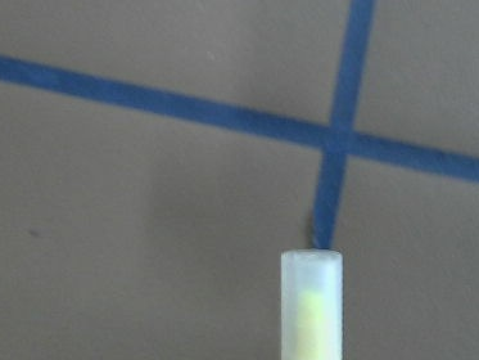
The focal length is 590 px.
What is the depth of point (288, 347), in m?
0.143
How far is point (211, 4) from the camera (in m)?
0.248
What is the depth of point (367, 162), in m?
0.240
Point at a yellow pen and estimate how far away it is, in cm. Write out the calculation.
Location: (312, 271)
Edges: (281, 345), (340, 345)
Span in the image = 340 - 281 = 59 px
True span: about 1.4 cm
Distance = focal length * true span / span in the image = 590 * 1.4 / 59 = 14.0 cm
